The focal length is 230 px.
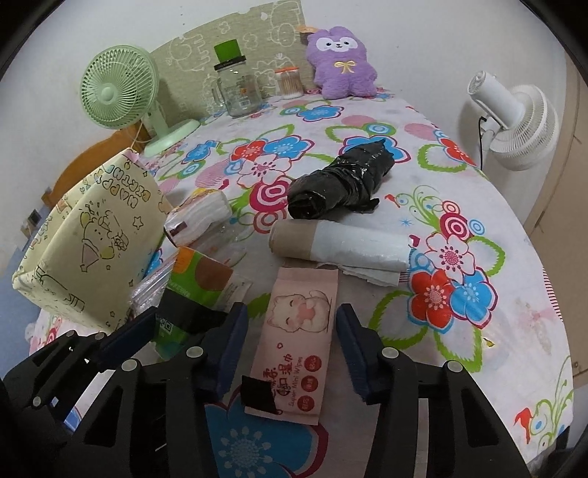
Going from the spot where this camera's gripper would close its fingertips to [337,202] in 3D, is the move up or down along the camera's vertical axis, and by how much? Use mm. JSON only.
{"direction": "up", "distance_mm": 68}

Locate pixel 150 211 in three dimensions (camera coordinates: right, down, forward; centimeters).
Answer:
(-14.2, -4.0, 19.3)

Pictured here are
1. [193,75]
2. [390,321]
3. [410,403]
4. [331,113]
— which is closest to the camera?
[410,403]

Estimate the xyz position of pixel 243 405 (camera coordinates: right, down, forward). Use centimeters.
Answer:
(-2.7, 8.5, 10.3)

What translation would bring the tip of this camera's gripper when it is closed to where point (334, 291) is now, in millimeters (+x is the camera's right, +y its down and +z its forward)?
(24, -14, 0)

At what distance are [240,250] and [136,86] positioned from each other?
17.74 inches

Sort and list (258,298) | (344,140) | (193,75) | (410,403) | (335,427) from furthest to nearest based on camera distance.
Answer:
(193,75)
(344,140)
(258,298)
(335,427)
(410,403)

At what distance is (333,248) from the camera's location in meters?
0.140

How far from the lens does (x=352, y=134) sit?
0.261 meters

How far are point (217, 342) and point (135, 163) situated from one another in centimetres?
19.4

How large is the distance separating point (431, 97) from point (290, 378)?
741 millimetres

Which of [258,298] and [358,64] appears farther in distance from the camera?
[358,64]

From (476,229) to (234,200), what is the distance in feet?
0.736

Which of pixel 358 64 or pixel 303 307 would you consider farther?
pixel 358 64

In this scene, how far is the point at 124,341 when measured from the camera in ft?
0.313

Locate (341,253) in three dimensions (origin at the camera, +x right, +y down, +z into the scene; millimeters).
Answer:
(31, 1, 137)

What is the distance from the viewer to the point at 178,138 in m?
0.448

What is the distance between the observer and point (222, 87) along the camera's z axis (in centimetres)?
37.0

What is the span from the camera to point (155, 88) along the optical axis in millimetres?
320

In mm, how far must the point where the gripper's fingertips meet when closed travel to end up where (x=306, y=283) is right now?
21

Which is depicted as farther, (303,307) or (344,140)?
(344,140)

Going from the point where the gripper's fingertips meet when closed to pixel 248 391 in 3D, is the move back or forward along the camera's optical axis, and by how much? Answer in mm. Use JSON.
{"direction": "back", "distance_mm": 26}

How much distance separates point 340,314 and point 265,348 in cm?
4.5

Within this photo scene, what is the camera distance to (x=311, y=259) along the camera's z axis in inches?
5.81

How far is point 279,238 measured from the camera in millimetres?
154

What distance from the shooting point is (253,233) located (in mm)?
184

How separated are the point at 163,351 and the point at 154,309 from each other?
0.027 m
